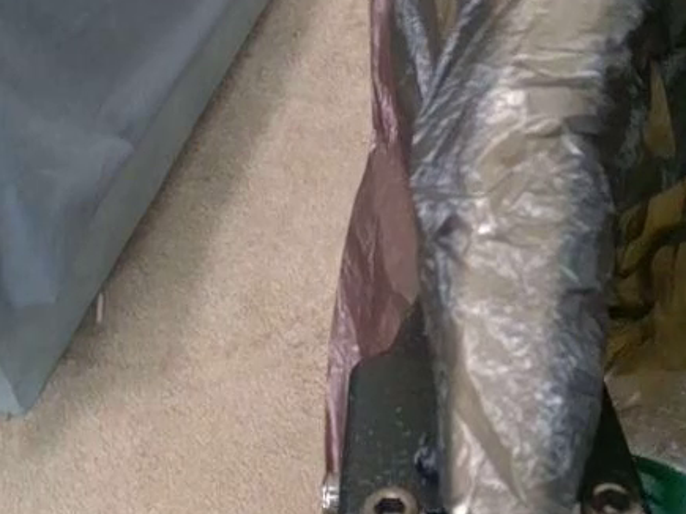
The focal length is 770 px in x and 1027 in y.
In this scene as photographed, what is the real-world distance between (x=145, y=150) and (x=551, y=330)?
586 millimetres

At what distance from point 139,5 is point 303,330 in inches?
8.73

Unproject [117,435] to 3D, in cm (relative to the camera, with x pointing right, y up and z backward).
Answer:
(-16.7, -10.0, -58.2)

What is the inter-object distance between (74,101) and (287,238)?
0.208 m

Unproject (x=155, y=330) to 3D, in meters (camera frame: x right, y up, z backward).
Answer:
(-0.151, -0.045, -0.637)

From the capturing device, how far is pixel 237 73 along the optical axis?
2.711 feet

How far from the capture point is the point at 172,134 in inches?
27.53

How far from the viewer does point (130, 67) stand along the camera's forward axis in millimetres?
581

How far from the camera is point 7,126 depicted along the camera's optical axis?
479mm

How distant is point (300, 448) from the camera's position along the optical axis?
555 mm

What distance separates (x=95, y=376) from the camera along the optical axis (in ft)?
2.021

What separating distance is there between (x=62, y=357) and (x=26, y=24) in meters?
0.221

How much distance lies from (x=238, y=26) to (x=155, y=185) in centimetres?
15.9

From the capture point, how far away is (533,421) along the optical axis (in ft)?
0.327

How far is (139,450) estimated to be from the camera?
1.879ft

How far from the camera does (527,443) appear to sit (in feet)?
0.325

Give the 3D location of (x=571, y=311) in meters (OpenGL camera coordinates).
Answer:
(0.031, -0.006, -0.104)
